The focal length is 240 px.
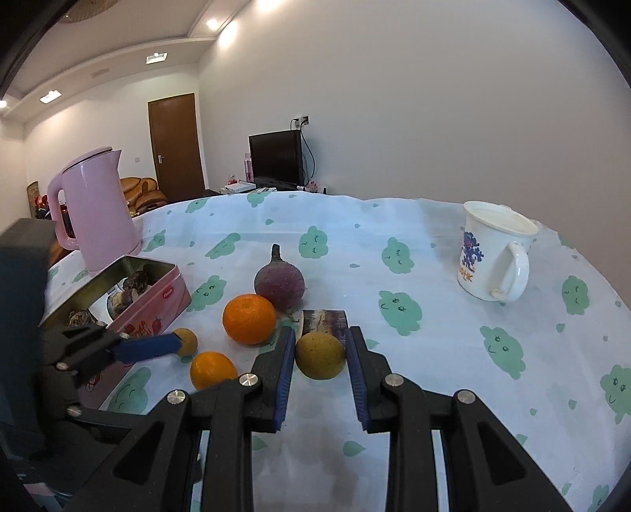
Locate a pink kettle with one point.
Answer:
(97,212)

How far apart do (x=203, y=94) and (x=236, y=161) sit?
176.4 centimetres

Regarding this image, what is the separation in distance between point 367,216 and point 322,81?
157.4 cm

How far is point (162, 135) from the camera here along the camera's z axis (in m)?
3.000

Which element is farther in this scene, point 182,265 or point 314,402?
point 182,265

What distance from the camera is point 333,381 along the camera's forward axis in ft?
0.555

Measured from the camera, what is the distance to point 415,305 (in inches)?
9.30

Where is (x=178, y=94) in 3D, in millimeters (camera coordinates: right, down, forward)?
(-2431, -3081, 2818)

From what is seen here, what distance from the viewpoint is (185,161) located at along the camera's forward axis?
348.5cm

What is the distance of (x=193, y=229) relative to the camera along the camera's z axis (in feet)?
1.308

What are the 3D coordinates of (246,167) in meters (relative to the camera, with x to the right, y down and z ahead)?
(-0.775, -1.108, 2.339)

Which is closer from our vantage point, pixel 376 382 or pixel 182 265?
pixel 376 382

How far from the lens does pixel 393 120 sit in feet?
3.627

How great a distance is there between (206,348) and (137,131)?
4.523 meters

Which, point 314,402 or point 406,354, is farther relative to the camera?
point 406,354

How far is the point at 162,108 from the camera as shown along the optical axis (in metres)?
2.762

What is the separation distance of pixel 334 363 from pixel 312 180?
1.841 m

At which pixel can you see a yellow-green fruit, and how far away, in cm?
[320, 355], 10.7 cm

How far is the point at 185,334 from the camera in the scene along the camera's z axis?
18.4cm

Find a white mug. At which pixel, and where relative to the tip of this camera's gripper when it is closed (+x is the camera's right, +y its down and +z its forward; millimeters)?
(493, 251), offset (179, -57, 74)
